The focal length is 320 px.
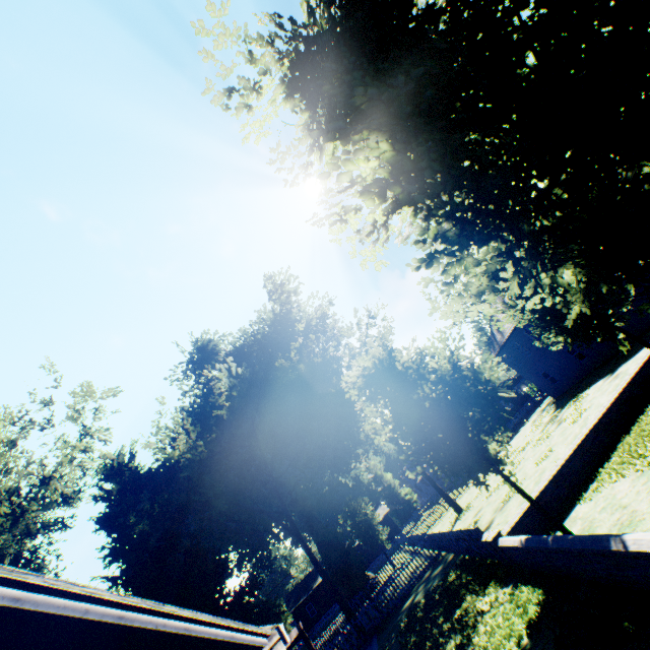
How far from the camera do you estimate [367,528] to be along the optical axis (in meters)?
34.9

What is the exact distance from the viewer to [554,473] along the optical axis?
428 inches

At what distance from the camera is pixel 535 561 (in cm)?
827

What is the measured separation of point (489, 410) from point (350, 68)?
9150 millimetres

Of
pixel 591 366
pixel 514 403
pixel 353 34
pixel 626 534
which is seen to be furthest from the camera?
pixel 514 403

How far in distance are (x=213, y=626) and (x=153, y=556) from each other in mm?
30965

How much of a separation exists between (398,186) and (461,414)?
368 inches

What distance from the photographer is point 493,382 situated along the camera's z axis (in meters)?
9.44

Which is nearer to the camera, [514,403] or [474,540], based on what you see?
[474,540]

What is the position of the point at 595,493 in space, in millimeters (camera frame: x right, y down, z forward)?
(7853, 4877, 9430)

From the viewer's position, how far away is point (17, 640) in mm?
2748

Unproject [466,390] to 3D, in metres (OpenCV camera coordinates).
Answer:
(4.17, 1.93, 9.57)

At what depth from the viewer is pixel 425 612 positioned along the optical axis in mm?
13680

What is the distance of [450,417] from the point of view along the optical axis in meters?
9.40

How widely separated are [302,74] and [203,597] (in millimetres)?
33666

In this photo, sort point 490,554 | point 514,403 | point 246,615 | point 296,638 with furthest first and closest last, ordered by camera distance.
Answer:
point 514,403 → point 246,615 → point 490,554 → point 296,638

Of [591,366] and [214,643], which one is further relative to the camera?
[591,366]

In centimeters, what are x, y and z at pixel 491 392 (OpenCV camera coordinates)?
(482, 196, 943)

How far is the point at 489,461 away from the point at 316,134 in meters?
10.2

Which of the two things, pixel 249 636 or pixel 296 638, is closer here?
pixel 249 636

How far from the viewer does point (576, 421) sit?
59.5 feet

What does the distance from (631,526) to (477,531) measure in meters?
5.35

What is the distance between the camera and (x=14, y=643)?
108 inches
